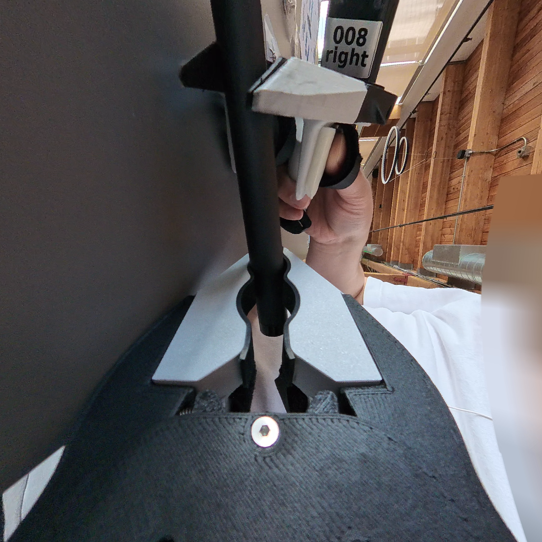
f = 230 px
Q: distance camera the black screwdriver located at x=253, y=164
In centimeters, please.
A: 8.8 cm.
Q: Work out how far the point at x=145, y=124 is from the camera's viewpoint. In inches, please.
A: 3.0 in.
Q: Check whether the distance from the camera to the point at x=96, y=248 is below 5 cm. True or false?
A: False.
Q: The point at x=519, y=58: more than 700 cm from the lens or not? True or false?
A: False.
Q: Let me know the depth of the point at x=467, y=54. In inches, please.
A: 157.6 in.
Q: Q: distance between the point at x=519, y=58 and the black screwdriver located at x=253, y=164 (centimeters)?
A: 508.0 cm.
